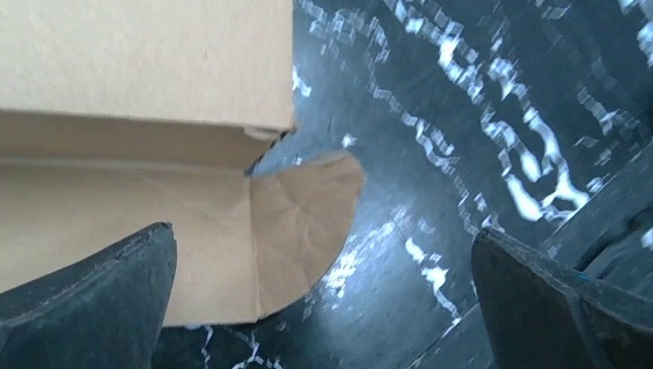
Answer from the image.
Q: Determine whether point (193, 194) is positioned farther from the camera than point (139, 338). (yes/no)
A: yes
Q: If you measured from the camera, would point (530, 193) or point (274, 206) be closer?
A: point (274, 206)
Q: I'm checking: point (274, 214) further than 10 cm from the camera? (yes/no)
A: yes
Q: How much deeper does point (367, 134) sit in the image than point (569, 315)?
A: That's about 13.9 cm.
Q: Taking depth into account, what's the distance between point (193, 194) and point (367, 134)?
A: 8.2 cm
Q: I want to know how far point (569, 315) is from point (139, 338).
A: About 9.6 cm, straight-line.
